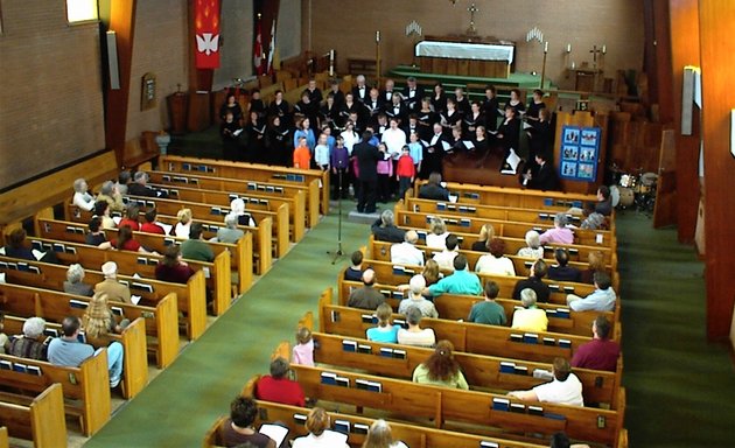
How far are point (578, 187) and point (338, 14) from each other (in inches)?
453

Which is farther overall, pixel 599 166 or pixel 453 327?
pixel 599 166

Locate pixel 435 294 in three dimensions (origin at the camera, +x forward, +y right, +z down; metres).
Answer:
(9.02, 0.71, 0.73)

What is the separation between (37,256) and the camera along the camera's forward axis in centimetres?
1027

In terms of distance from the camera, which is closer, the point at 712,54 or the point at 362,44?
the point at 712,54

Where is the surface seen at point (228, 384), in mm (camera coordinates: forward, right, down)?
(8625, -1380, 1588)

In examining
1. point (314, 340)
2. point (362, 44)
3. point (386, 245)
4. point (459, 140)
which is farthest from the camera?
point (362, 44)

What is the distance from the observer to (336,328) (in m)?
8.81

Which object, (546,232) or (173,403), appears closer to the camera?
(173,403)

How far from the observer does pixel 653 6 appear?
723 inches

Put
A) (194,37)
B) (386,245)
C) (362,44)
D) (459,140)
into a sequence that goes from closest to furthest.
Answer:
(386,245) < (459,140) < (194,37) < (362,44)

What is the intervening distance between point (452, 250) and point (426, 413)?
301 cm

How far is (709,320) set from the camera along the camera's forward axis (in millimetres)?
9867

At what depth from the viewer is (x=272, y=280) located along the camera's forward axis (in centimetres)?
1126

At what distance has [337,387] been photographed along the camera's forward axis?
24.5 ft

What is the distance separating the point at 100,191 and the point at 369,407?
244 inches

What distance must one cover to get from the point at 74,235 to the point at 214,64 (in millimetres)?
7065

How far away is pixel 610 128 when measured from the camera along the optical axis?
15547 mm

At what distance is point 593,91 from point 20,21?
1398 cm

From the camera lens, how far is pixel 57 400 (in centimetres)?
696

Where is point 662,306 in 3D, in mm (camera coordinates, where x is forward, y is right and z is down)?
(10953, 3703, 1034)

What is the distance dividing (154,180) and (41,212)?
2.46 meters

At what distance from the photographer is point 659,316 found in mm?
10625
